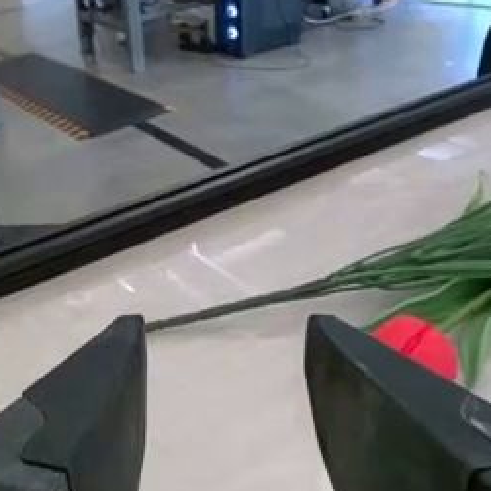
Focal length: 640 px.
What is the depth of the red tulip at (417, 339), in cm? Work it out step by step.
Real size ≈ 3.0 cm
Opposite edges: (387, 322), (458, 362)
Size in the image = √((458 - 387)² + (362 - 322)²) = 81 px
Depth = focal length · real size / size in the image = 640 · 3.0 / 81 = 23.7 cm
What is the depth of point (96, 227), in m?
0.377
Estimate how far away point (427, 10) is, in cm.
354.3
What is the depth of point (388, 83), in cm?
263.6
